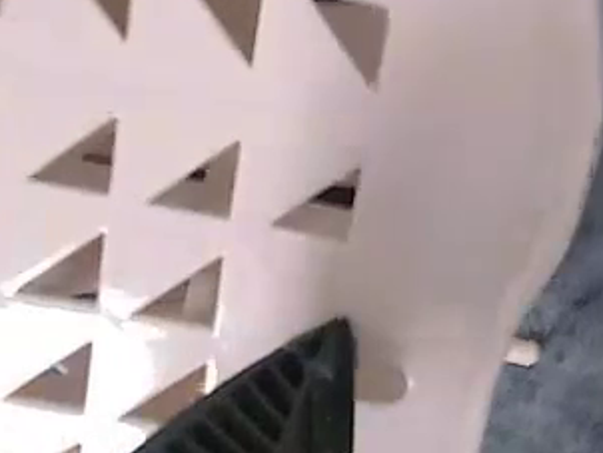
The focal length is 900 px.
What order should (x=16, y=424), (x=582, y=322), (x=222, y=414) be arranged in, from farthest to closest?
(x=582, y=322)
(x=16, y=424)
(x=222, y=414)

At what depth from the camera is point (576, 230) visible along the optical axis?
0.639 feet

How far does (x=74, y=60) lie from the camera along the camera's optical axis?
0.481ft

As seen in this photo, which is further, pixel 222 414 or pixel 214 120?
pixel 214 120

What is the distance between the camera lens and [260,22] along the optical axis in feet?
0.459

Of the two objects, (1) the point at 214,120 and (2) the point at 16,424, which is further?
(2) the point at 16,424

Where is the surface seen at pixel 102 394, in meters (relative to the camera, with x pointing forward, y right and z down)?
(0.169, -0.035, 0.030)

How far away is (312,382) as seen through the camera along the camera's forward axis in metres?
0.119

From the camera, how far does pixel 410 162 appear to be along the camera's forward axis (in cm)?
14.6

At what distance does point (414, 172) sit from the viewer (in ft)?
0.482

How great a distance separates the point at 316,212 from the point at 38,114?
4.7 centimetres

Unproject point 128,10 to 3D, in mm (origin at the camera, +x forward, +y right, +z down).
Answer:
(142, -26, -33)

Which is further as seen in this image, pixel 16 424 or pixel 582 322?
pixel 582 322

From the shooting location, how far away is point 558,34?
13.6cm

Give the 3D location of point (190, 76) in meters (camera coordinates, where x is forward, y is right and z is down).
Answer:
(0.145, -0.017, -0.024)

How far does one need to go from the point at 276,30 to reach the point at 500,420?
11.8 centimetres

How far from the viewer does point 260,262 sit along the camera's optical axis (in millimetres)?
156

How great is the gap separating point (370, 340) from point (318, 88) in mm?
46

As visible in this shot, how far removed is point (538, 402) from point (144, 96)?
0.120 metres

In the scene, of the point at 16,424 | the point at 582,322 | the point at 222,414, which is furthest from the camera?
the point at 582,322

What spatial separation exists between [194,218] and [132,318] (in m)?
0.023

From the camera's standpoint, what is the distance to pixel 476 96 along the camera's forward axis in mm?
141
